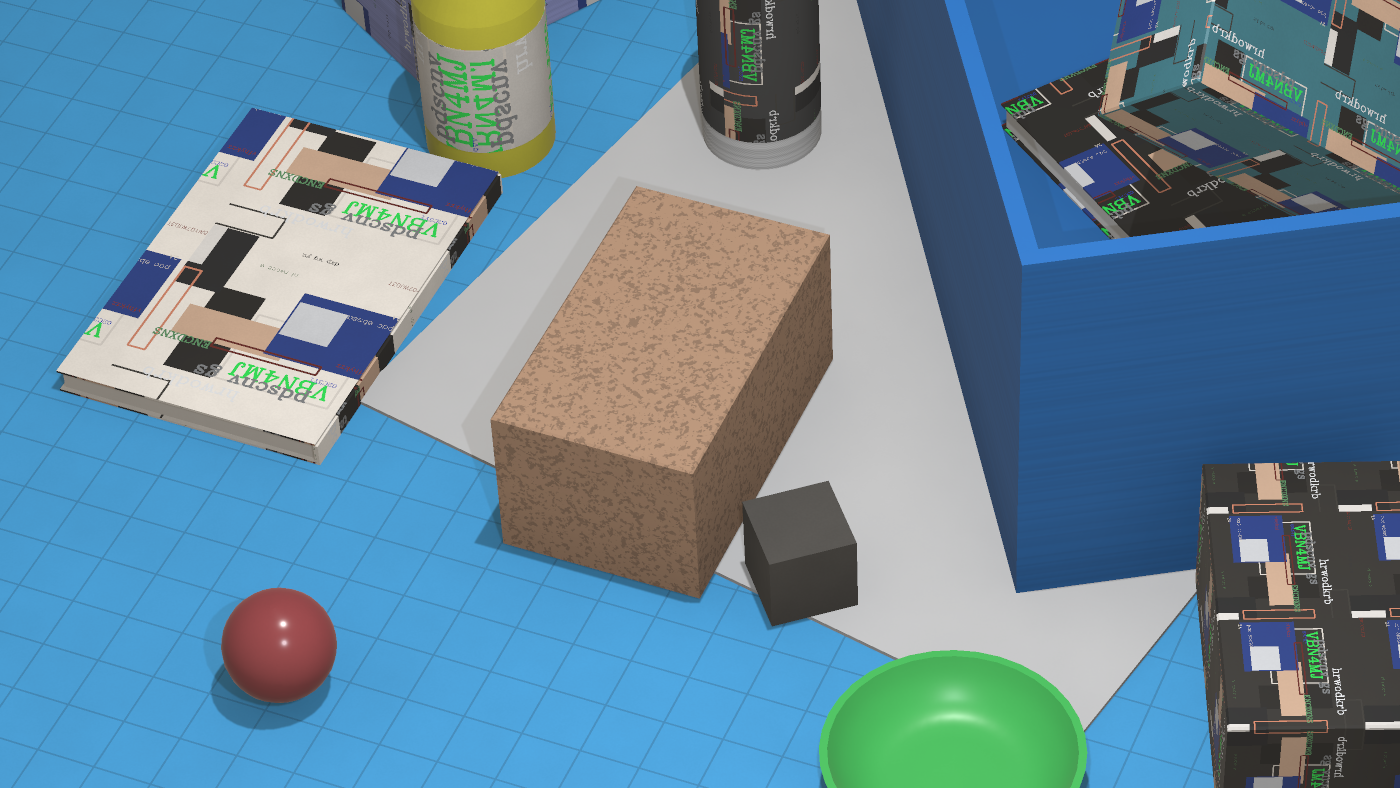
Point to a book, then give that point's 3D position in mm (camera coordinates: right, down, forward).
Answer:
[282,285], at (-170, -44, 1757)

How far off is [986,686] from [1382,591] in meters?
0.150

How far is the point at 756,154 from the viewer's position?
5.918 ft

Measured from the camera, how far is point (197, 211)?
1791 millimetres

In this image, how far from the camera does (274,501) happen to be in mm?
1686

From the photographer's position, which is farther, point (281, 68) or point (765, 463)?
point (281, 68)

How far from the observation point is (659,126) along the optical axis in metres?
1.832

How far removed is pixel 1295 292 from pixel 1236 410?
0.059 metres

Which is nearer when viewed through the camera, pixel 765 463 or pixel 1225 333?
pixel 1225 333

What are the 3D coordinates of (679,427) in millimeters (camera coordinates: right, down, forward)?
(-8, 12, 1606)

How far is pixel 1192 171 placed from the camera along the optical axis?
69.87 inches

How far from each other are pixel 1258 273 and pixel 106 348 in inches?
18.96

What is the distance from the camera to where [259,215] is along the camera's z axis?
5.865 ft

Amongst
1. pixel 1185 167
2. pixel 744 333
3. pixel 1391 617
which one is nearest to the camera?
pixel 1391 617

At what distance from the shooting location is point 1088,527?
1.614m

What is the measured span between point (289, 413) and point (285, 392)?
0.012 m

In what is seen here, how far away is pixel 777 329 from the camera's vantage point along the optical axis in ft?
5.396

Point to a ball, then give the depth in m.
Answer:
[279, 645], 1.582 m

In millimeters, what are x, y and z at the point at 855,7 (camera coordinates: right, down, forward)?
(68, -169, 1883)
